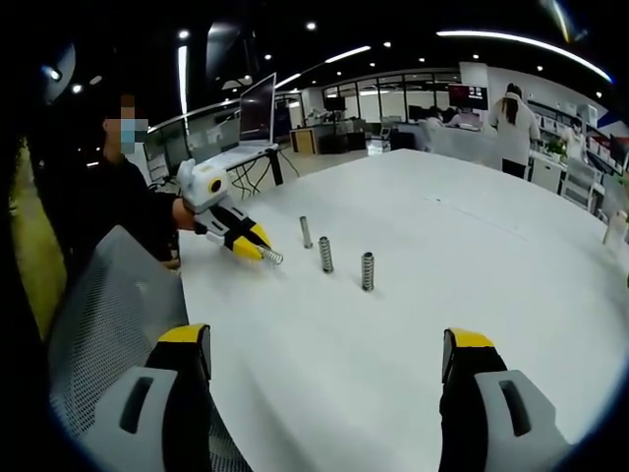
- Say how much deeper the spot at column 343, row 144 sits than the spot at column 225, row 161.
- Roughly 396.5 cm
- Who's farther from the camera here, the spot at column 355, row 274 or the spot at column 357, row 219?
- The spot at column 357, row 219
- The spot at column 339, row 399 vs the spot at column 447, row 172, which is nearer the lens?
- The spot at column 339, row 399
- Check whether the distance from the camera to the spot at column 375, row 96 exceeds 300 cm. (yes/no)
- Yes
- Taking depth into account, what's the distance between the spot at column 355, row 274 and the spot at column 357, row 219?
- Roughly 16.8 cm
